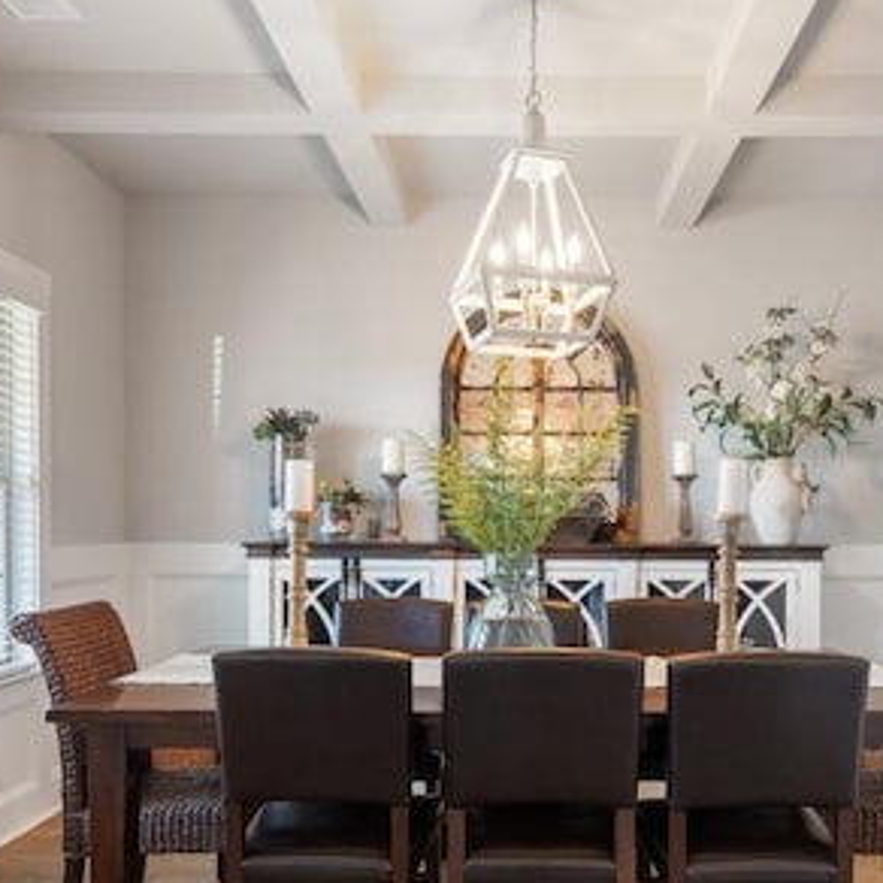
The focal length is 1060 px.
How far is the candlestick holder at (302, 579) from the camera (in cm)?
276.4
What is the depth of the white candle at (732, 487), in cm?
267.6
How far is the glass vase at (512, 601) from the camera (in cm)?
269.9
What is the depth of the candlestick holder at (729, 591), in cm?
272.3
